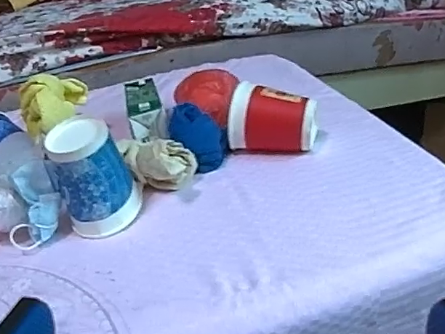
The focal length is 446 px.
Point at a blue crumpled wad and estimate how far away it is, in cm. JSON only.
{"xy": [197, 136], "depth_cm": 42.7}
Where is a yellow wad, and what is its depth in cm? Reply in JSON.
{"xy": [50, 100], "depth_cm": 45.7}
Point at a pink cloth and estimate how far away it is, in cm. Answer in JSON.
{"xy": [219, 260], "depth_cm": 32.6}
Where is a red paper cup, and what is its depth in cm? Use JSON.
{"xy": [271, 116], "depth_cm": 43.1}
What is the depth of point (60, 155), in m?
0.323
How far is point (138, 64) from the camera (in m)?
0.749
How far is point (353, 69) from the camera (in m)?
0.896
